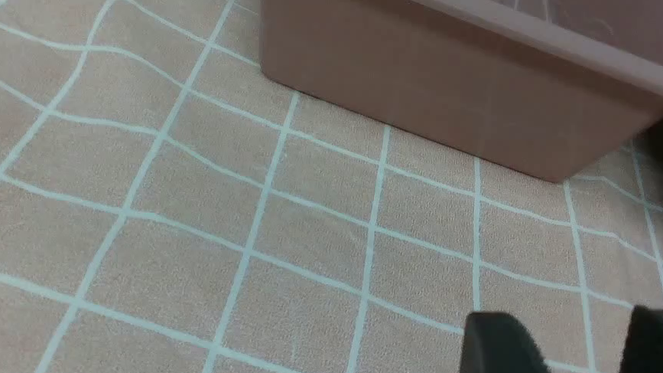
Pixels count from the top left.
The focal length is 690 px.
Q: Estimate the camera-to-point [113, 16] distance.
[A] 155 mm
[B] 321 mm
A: [B] 321 mm
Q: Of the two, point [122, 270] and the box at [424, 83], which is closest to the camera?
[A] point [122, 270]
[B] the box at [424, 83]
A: [A] point [122, 270]
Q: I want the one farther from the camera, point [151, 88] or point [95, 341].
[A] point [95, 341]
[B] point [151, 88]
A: [B] point [151, 88]
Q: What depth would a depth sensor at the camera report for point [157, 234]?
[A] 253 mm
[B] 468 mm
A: [A] 253 mm
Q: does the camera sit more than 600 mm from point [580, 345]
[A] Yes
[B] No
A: [B] No
